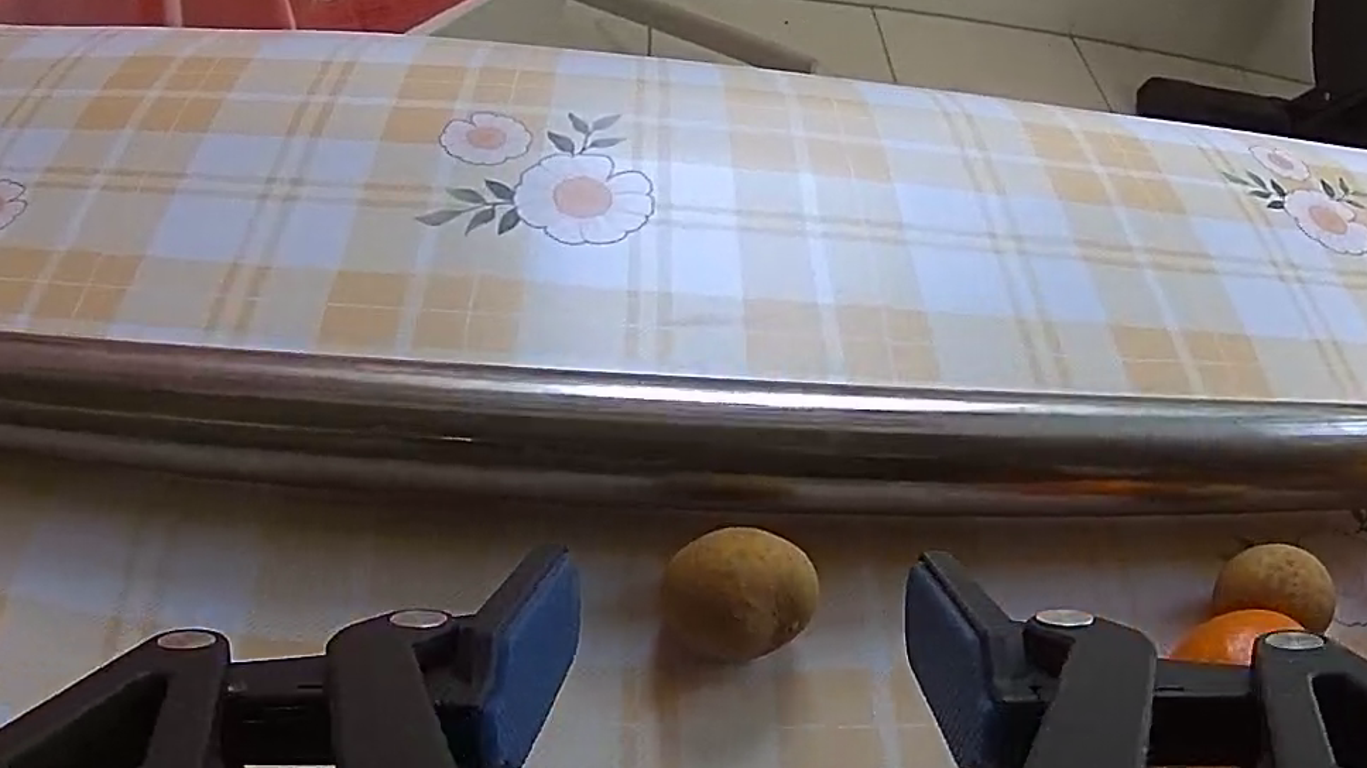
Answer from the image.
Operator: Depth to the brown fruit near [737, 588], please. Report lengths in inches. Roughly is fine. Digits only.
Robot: 7
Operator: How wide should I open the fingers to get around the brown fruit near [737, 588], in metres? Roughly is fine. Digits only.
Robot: 0.03
